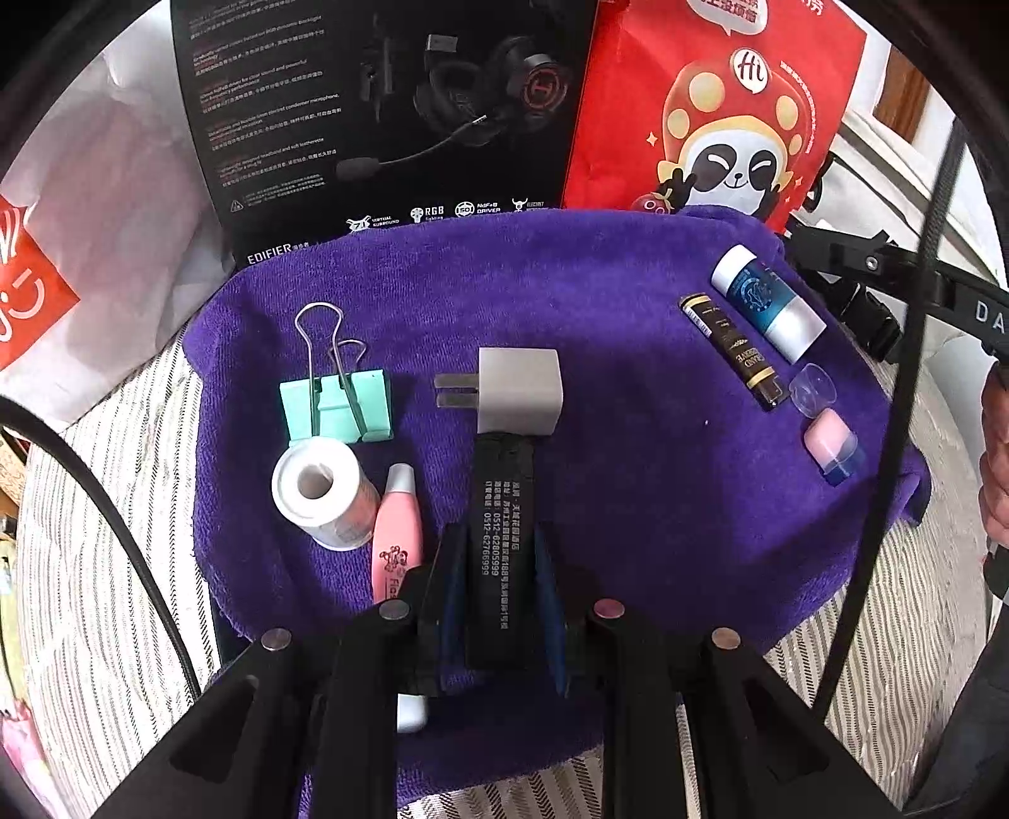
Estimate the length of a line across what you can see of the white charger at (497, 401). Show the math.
Real size ≈ 2.9 cm
Edges: (497, 431), (499, 347)
Size in the image = √((499 - 497)² + (431 - 347)²) = 84 px
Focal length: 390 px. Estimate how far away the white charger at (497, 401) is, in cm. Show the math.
Depth = focal length × real size / size in the image = 390 × 2.9 / 84 = 13.5 cm
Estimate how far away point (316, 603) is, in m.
0.110
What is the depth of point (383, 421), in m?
0.138
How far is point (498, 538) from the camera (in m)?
0.117
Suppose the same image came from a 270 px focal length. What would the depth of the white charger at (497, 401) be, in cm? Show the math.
Depth = focal length × real size / size in the image = 270 × 2.9 / 84 = 9.3 cm
